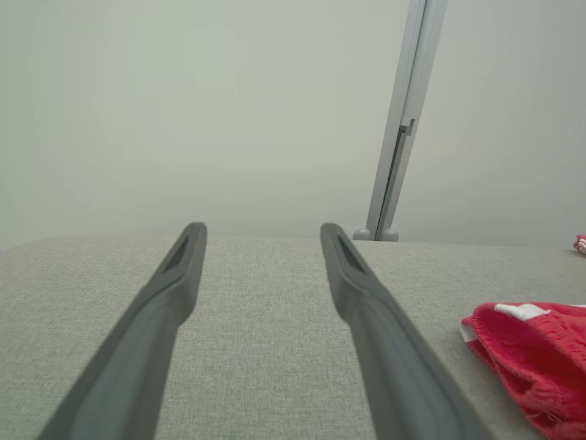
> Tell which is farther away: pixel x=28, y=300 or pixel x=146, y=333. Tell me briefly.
Pixel x=28, y=300 is further away.
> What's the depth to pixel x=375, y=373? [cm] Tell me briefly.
6.6 cm.
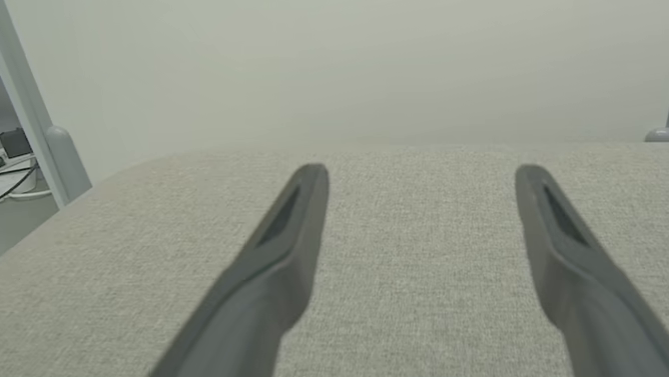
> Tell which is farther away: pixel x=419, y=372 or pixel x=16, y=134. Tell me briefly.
Pixel x=16, y=134 is further away.
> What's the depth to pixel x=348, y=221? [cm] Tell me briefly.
34.1 cm.
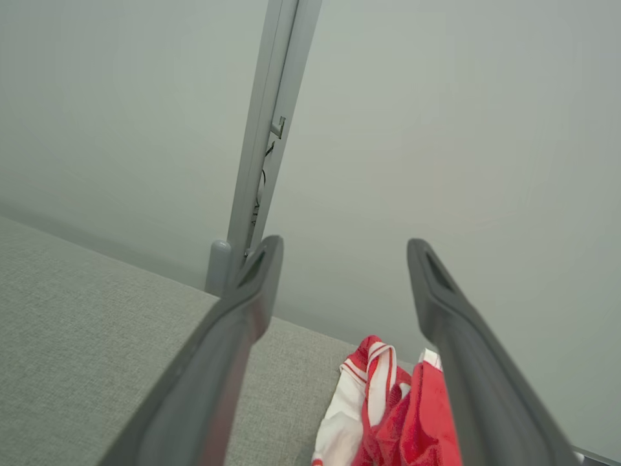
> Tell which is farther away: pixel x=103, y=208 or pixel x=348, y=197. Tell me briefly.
Pixel x=103, y=208 is further away.
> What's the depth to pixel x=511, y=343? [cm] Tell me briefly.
59.4 cm.
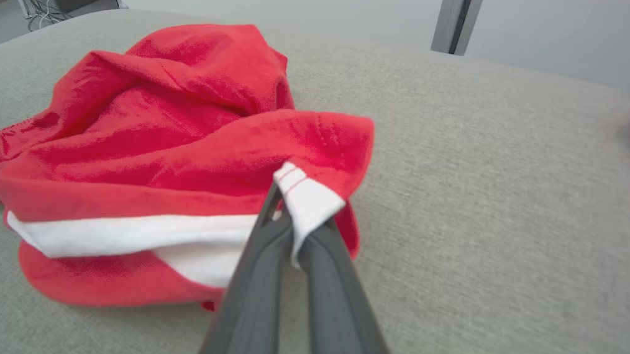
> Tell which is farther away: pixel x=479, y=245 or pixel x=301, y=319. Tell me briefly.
Pixel x=479, y=245 is further away.
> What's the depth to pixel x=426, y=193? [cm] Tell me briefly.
17.8 cm.
